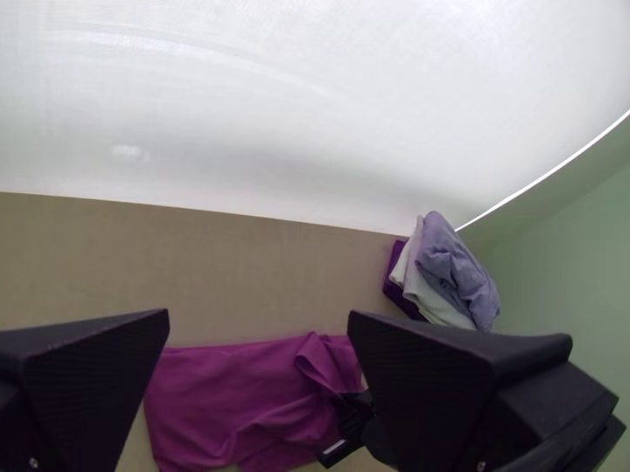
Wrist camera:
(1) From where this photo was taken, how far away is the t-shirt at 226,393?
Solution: About 13.3 inches
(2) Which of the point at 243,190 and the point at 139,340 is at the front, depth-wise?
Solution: The point at 139,340
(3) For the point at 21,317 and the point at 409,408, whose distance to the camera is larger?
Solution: The point at 21,317
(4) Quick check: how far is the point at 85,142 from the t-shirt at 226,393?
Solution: About 15.6 inches
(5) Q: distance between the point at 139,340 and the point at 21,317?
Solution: About 13.4 inches
